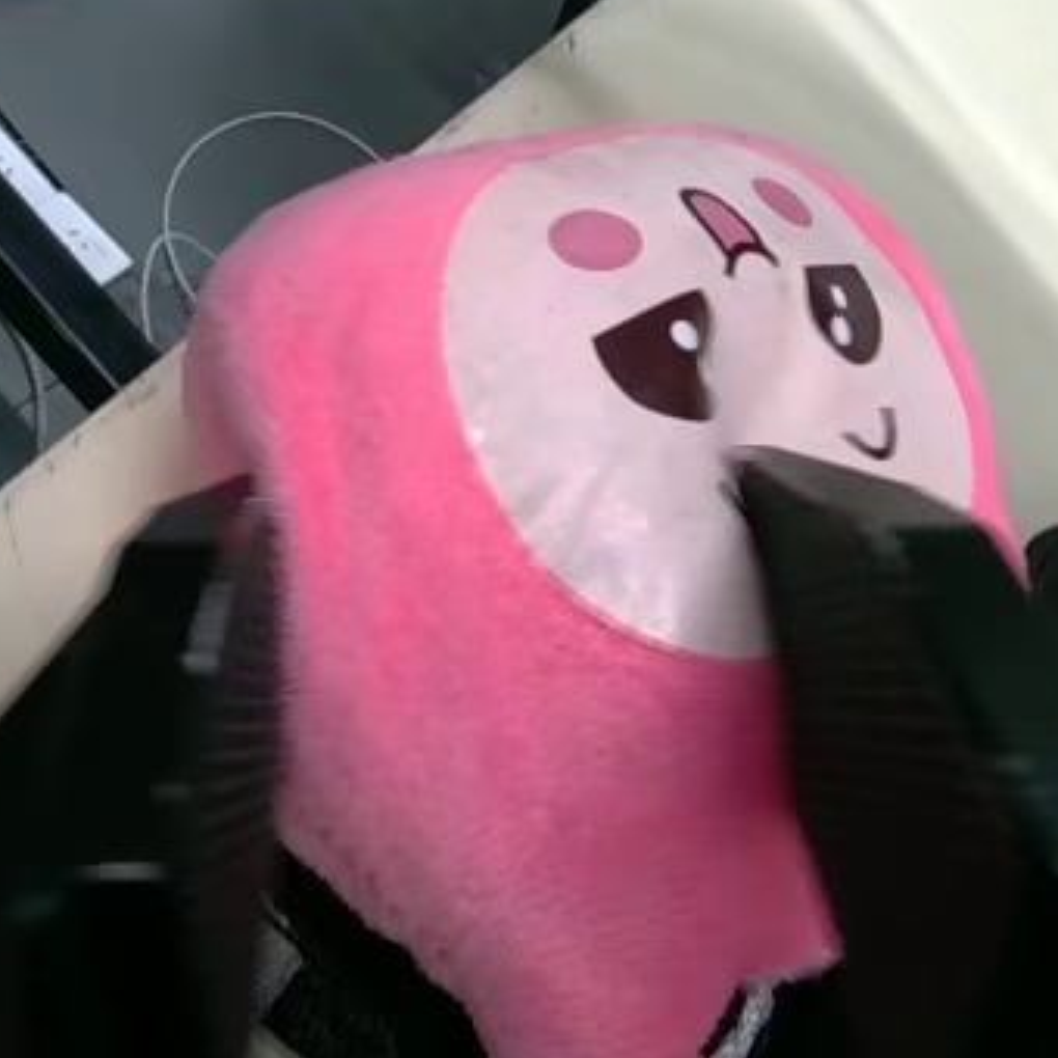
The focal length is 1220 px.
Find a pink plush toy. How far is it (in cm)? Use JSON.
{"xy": [617, 511], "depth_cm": 9.4}
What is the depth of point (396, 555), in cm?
9.1
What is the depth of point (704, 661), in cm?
8.9
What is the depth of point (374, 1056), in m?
0.104
